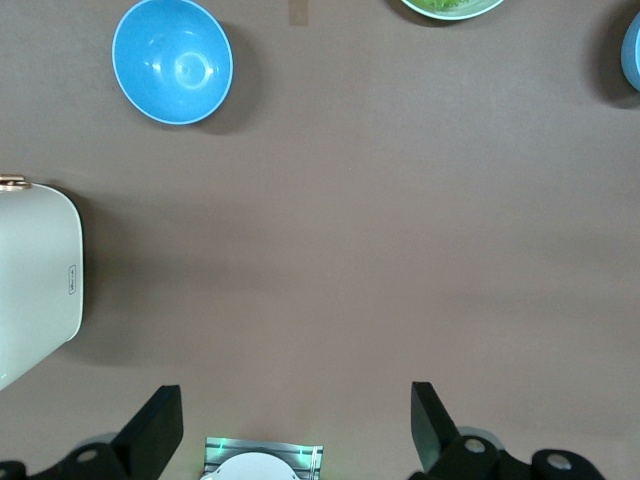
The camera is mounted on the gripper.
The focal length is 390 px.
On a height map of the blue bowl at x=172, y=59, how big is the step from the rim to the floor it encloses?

Around 42 mm

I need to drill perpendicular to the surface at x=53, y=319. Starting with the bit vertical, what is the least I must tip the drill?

Around 89 deg

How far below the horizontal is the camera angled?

Around 75 deg

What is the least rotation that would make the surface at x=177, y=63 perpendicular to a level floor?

Around 89 deg

